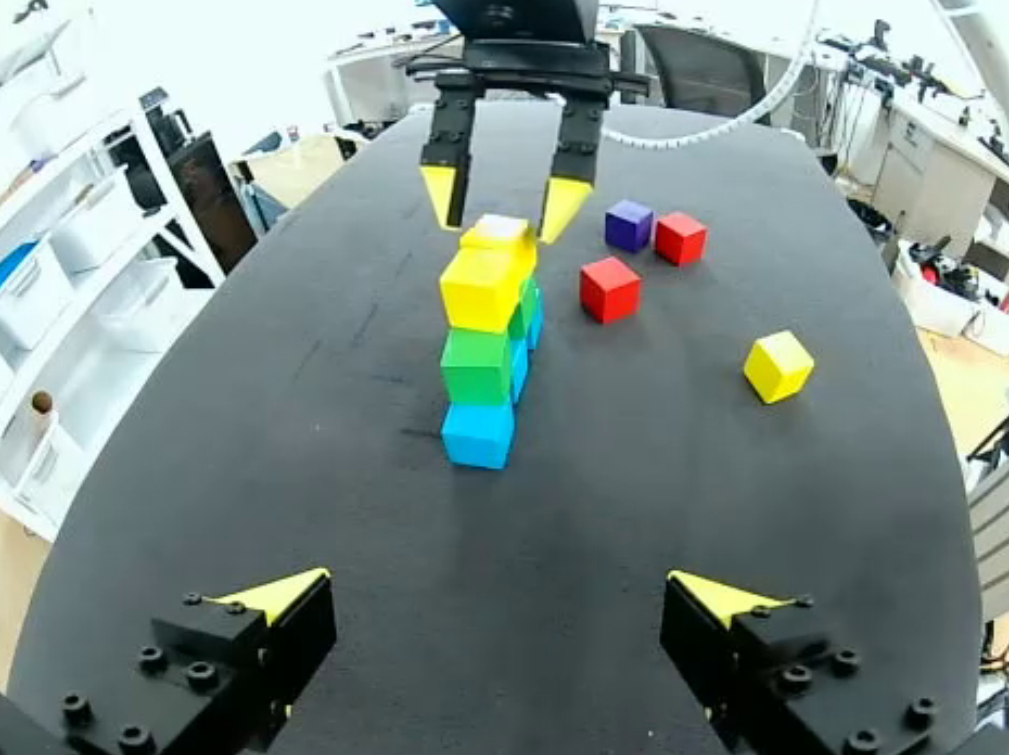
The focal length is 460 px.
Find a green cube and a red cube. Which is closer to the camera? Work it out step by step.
Green cube: at (478, 359), depth ≈ 21.8 cm
Red cube: at (608, 283), depth ≈ 29.0 cm
Compare the depths: 21.8 < 29.0
Closer: green cube
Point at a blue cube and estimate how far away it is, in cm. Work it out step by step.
Position in the image: (478, 432)
Endpoints: (478, 406), (478, 465)
Span in pixels = 465 - 406 = 59 px
True span ≈ 3.2 cm
Distance from the camera = focal length * true span / span in pixels = 460 * 3.2 / 59 = 24.9 cm
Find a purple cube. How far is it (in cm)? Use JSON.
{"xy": [628, 218], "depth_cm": 33.5}
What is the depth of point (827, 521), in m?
0.201
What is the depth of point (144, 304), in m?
1.211
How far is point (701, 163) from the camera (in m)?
0.460
